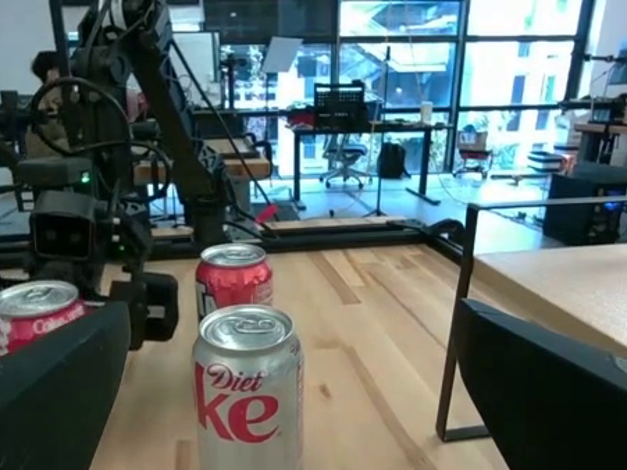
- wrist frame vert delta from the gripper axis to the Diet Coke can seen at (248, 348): down: 7.5 cm
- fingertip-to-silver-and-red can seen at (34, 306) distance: 22.0 cm
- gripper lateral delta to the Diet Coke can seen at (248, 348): left: 1.6 cm
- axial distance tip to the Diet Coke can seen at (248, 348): 10.6 cm
